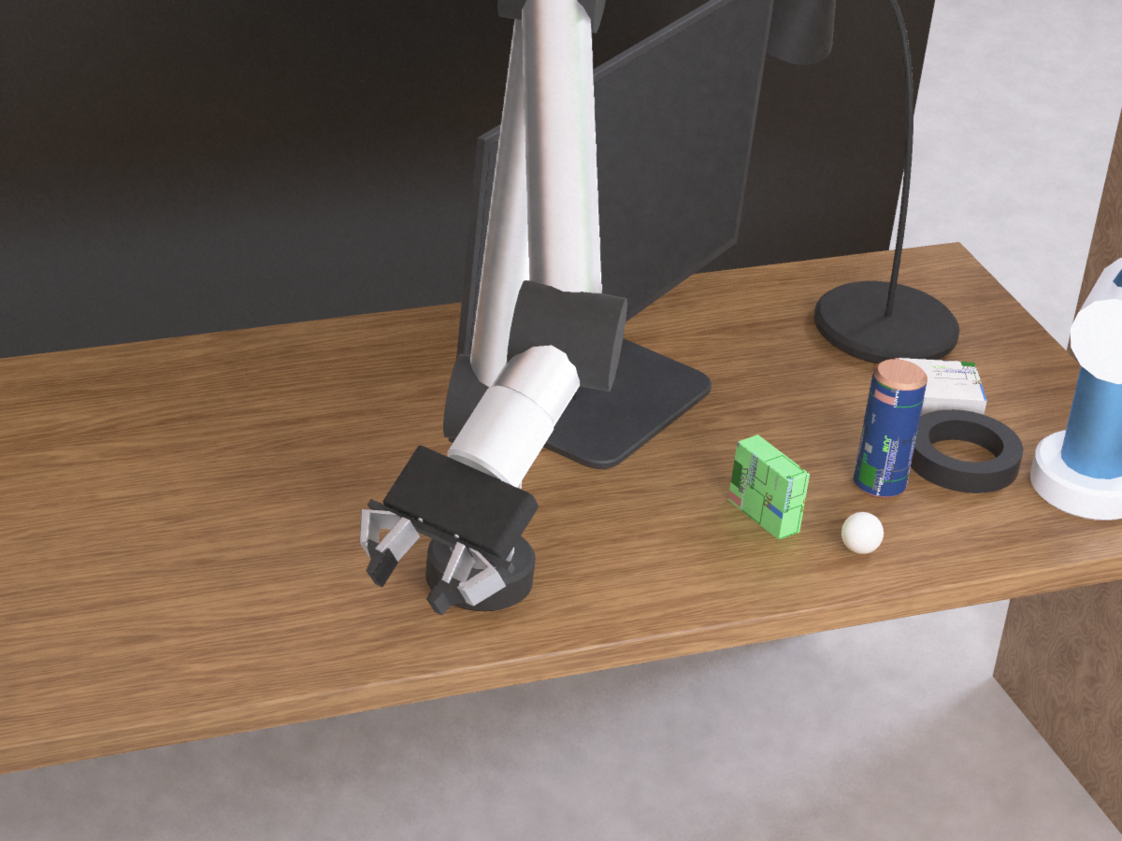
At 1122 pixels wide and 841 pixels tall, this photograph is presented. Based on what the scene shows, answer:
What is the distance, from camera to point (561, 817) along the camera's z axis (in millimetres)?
3511

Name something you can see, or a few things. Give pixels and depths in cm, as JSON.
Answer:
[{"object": "ball", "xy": [862, 533], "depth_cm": 281.8}]

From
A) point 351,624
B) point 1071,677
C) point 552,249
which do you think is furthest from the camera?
point 1071,677

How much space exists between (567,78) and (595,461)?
1.932 feet

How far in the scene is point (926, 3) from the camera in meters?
3.388

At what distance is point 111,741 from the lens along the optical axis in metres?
2.520

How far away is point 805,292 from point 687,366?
236mm

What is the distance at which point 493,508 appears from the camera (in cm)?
227.6

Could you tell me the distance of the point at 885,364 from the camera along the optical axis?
288.1 cm

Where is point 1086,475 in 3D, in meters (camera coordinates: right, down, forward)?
(0.519, 0.054, 2.933)

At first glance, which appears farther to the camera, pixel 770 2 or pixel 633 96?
pixel 770 2

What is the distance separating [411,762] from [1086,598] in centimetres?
83.7

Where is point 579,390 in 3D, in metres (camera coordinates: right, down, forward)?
(0.018, -0.031, 3.002)

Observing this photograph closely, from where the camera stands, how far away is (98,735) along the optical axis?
251.1 cm

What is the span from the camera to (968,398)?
304.8 centimetres

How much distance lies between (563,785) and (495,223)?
1174 millimetres

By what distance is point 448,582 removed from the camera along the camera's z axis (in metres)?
2.252

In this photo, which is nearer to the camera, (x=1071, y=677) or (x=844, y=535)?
(x=844, y=535)
